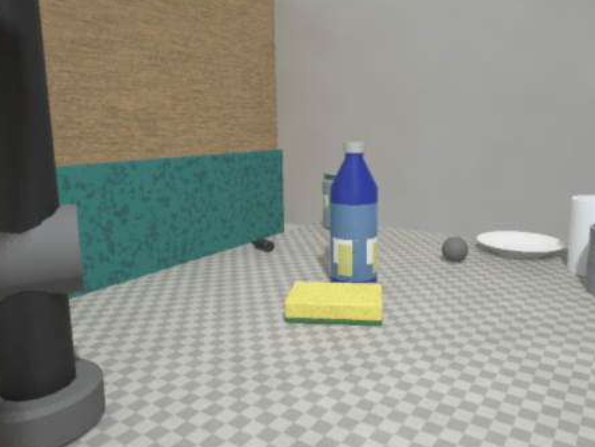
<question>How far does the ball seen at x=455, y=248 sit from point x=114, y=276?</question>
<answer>~0.598 metres</answer>
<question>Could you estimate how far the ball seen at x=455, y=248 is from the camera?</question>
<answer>~0.756 metres</answer>
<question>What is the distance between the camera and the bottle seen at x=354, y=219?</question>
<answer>~0.636 metres</answer>
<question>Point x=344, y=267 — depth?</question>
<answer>~0.654 metres</answer>
